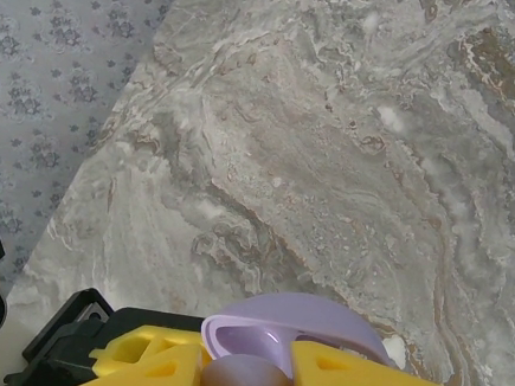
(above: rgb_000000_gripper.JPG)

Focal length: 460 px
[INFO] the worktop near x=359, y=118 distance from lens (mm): 398
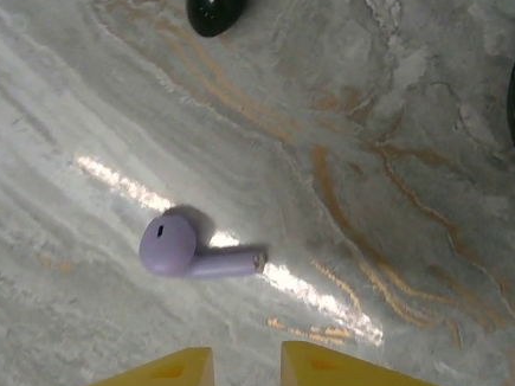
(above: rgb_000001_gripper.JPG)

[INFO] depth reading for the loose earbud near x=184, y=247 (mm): 119
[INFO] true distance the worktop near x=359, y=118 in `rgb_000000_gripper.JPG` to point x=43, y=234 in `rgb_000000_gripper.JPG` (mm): 497
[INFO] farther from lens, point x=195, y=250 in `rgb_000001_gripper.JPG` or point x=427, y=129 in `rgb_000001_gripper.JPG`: point x=195, y=250 in `rgb_000001_gripper.JPG`
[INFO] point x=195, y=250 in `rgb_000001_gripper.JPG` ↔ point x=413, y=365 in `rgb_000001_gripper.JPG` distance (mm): 65
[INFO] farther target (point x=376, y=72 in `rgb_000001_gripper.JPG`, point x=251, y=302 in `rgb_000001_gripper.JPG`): point x=251, y=302 in `rgb_000001_gripper.JPG`
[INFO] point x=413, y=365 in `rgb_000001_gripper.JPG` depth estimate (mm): 121
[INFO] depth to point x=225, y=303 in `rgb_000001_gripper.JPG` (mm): 130
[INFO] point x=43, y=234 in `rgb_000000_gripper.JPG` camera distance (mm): 664
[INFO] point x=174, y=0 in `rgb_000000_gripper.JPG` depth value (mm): 688
